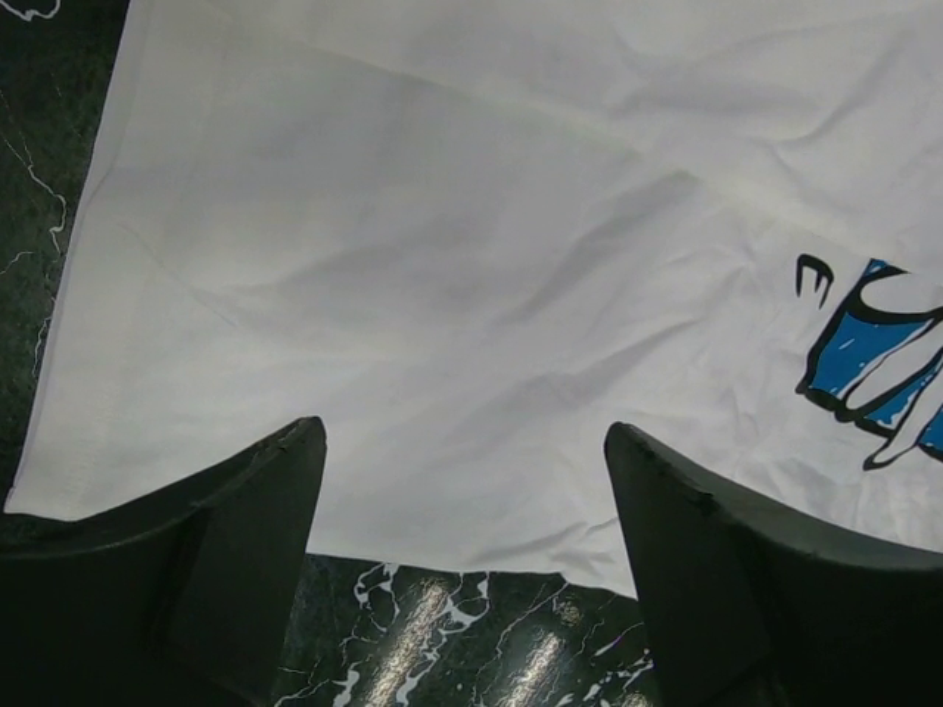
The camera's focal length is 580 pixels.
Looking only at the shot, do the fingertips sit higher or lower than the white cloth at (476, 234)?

Lower

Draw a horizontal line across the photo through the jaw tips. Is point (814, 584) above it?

No

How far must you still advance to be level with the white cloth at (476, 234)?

Roughly 0.095 m

